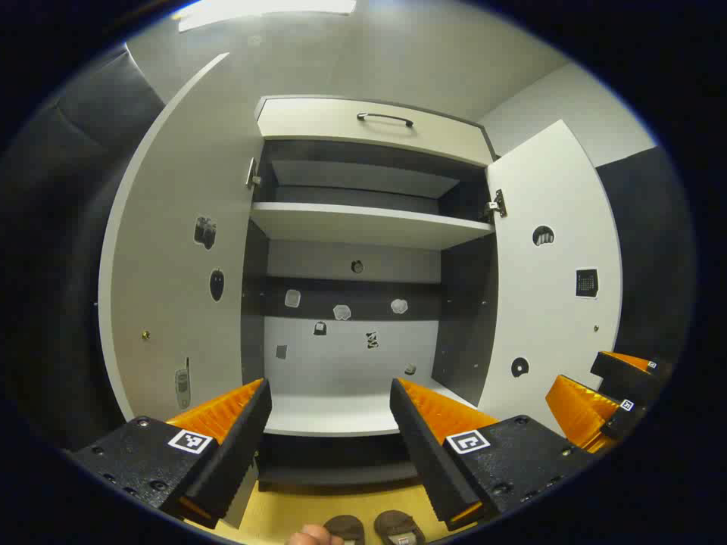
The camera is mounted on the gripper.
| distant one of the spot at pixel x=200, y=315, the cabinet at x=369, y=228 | The cabinet at x=369, y=228. |
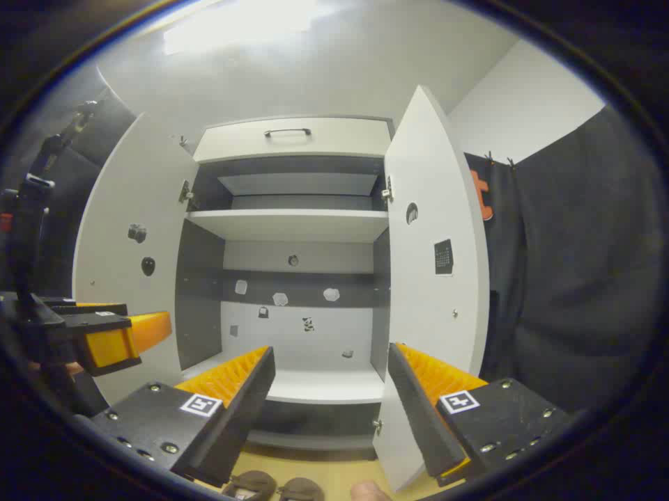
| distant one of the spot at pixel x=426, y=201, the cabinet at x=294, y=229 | The cabinet at x=294, y=229. |
